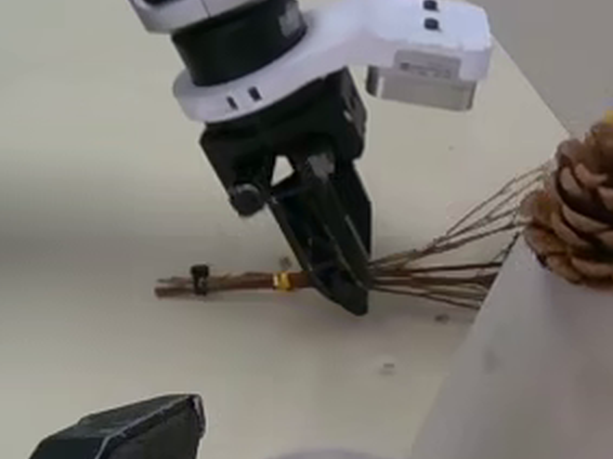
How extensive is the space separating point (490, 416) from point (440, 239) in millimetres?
196

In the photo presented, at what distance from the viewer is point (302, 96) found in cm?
33.2

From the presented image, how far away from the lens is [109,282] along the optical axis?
0.388 m

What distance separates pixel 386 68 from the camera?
32.0 centimetres

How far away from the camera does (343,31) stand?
318 mm

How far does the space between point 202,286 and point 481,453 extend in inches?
6.75

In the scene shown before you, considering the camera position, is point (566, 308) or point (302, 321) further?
point (302, 321)

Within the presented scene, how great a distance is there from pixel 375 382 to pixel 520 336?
0.434 ft

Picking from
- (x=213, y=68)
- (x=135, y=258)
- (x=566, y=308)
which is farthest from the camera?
(x=135, y=258)

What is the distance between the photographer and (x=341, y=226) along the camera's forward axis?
360 mm

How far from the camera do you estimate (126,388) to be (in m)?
0.342

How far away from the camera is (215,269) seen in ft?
1.324

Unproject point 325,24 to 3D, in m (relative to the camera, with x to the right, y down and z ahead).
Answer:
(0.008, -0.074, 0.326)

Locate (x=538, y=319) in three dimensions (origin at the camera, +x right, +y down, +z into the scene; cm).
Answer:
(6.4, 2.5, 23.1)

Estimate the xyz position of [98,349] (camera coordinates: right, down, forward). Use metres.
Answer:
(-0.084, 0.050, 0.356)

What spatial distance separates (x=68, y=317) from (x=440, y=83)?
18.1 centimetres

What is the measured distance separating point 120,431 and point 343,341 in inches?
11.82

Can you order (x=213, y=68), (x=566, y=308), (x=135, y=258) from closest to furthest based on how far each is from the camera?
1. (x=566, y=308)
2. (x=213, y=68)
3. (x=135, y=258)

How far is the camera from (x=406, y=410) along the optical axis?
351 mm

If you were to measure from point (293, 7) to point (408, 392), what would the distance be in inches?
6.32

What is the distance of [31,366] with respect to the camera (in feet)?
1.137

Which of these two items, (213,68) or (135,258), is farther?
(135,258)
